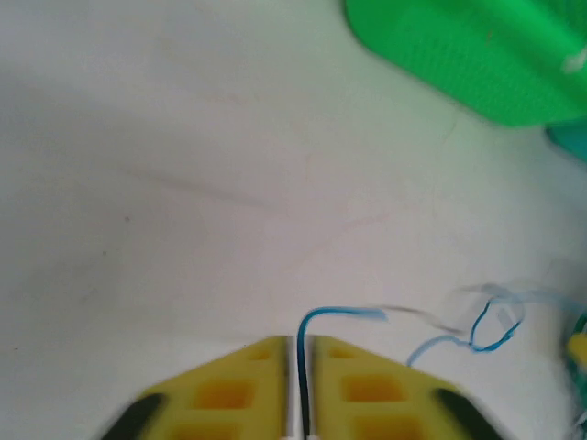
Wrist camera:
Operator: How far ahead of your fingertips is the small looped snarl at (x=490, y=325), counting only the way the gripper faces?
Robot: 5.3 inches.
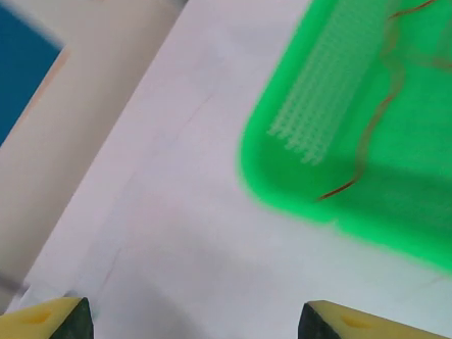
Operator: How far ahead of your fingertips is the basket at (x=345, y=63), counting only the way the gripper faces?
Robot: 12.3 inches.
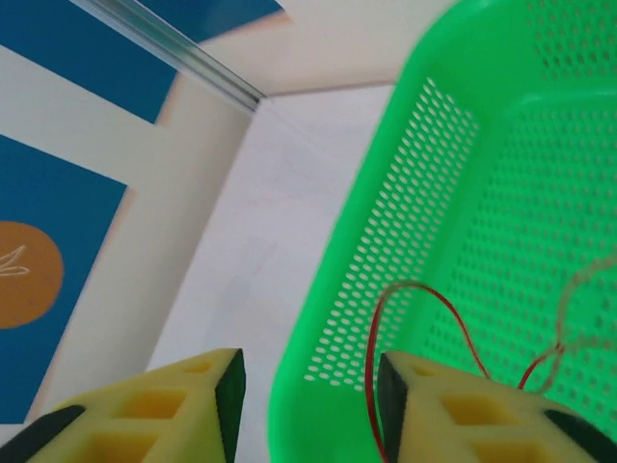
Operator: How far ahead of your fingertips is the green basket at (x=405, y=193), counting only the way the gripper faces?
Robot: 8.0 inches.
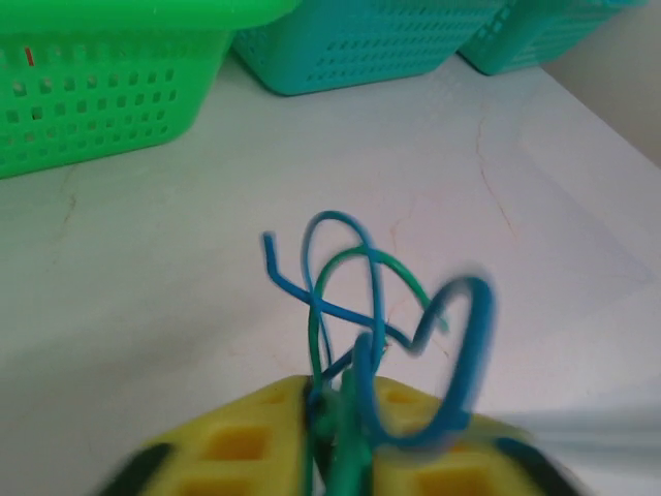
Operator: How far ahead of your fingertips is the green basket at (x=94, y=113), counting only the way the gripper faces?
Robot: 3.7 inches.
